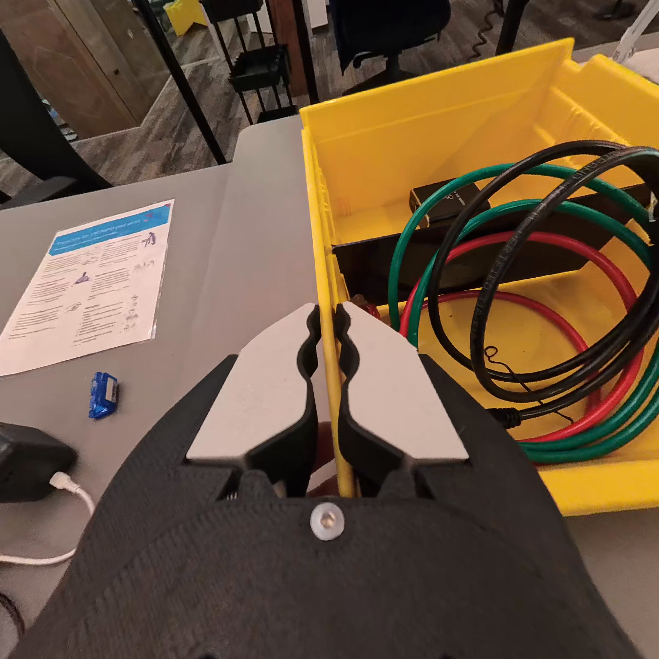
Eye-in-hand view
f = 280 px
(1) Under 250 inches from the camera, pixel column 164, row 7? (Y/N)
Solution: Y.
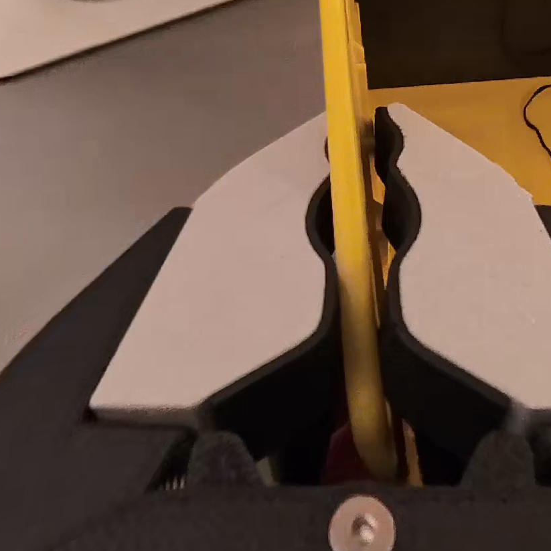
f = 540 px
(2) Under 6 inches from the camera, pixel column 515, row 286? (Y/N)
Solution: Y.
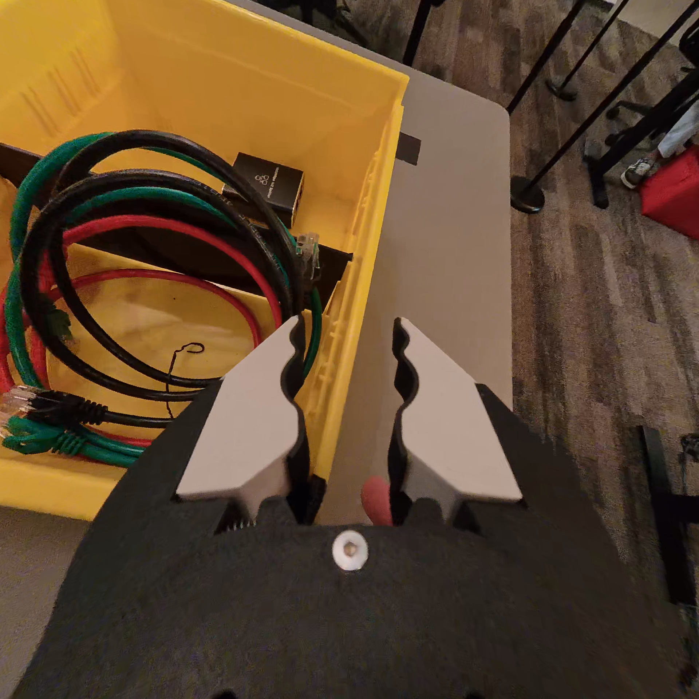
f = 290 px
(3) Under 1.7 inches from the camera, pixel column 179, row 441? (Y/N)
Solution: N.
